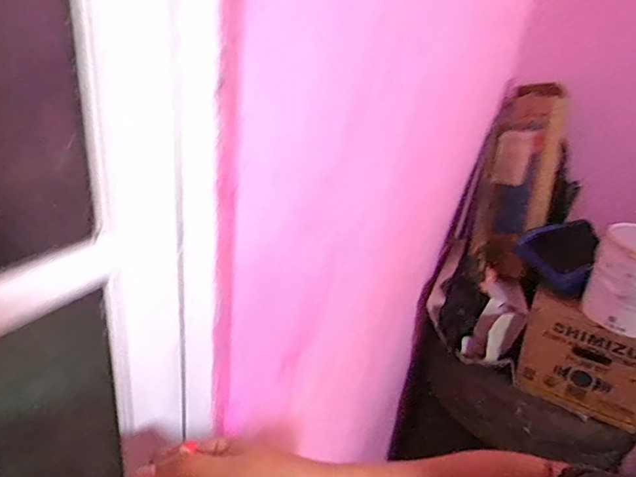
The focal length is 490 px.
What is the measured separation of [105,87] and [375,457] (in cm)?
138.0

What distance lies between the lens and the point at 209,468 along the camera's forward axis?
1.031ft

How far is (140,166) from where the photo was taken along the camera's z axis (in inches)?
13.24

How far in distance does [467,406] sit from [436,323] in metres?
0.254

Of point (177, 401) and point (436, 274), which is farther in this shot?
point (436, 274)

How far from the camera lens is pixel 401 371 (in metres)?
1.398

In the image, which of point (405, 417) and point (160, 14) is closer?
point (160, 14)

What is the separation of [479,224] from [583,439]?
61.2 cm

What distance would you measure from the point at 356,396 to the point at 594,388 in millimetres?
608

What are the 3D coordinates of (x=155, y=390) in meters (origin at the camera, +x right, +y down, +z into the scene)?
(-0.145, 0.136, 0.432)

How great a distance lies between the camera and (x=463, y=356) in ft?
4.403

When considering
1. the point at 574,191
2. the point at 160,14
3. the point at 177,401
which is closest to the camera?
the point at 160,14

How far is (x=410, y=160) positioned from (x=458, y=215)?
232 millimetres

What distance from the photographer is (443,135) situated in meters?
1.495

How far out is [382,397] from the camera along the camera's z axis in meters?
1.413

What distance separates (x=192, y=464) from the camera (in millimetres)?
311

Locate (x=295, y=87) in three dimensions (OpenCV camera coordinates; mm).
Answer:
(-57, -376, 1213)

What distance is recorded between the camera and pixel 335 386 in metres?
1.405

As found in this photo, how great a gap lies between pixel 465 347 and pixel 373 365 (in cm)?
26.1

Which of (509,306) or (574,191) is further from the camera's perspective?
(574,191)

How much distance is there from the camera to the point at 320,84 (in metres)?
1.242

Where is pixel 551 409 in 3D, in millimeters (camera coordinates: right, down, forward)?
(604, 445, 1280)

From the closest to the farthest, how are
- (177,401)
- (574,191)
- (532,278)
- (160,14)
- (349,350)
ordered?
(160,14) < (177,401) < (532,278) < (349,350) < (574,191)
